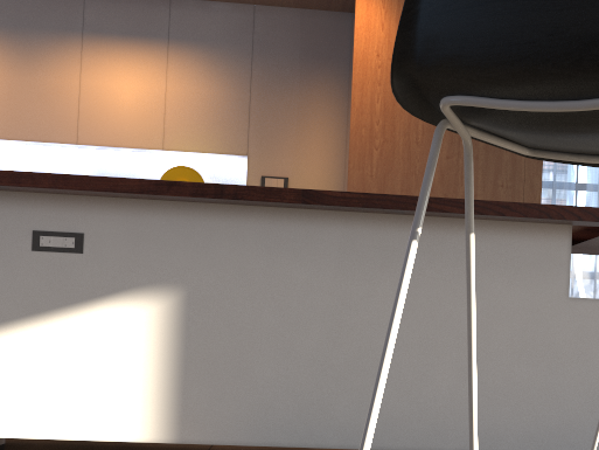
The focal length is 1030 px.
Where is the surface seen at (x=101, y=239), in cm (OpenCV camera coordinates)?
(-65, 5, 353)

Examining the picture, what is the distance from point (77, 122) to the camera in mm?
6273

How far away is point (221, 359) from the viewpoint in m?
3.48

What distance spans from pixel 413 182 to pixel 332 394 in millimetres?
2397

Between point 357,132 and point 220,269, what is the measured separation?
2353mm

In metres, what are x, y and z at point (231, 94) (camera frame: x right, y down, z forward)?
(-0.39, -0.76, 6.29)

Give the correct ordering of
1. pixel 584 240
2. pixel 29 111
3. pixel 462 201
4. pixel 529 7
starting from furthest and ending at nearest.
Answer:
pixel 29 111
pixel 584 240
pixel 462 201
pixel 529 7

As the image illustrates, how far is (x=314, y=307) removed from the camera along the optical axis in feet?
11.5

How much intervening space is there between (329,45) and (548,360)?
3.30m

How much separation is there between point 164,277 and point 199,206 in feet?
0.87

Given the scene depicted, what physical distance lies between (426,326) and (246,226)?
0.69 meters

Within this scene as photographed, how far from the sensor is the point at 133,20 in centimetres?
634

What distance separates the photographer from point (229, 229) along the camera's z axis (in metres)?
3.53

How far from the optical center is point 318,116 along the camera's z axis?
6.28 metres

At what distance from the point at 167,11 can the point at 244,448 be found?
298 cm

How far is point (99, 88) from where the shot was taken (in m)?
6.30

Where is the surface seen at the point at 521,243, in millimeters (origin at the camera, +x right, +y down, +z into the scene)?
(763, 61, 3522)

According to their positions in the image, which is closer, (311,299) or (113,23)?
(311,299)

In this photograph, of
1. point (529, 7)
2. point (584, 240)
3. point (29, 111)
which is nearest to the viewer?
point (529, 7)

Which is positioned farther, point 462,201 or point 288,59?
point 288,59

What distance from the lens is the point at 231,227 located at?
353 centimetres

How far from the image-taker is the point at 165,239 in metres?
3.53

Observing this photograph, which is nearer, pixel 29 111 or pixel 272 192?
pixel 272 192
